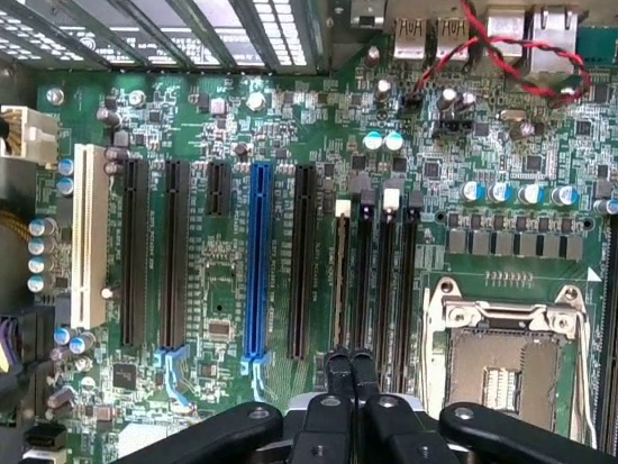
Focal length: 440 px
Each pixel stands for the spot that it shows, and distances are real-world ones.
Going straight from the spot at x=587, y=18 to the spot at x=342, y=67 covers 4 in.
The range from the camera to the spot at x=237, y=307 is 8 in.
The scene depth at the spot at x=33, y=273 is 9 in.
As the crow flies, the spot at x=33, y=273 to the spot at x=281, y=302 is 5 in.
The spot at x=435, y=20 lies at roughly 7 in from the camera.
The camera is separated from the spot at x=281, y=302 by 8 in.
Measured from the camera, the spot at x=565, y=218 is 8 in away.
